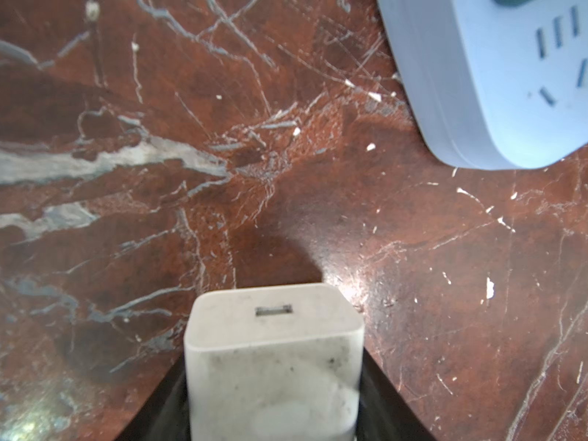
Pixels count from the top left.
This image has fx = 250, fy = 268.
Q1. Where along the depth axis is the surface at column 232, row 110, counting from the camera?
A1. 8.3 centimetres.

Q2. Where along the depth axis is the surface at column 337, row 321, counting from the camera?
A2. 7.6 centimetres.

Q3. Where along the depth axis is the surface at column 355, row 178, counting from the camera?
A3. 10.0 centimetres.

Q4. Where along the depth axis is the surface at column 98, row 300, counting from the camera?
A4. 8.2 centimetres.

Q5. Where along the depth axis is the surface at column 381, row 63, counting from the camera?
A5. 9.4 centimetres.

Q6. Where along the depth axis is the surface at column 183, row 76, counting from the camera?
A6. 7.7 centimetres.

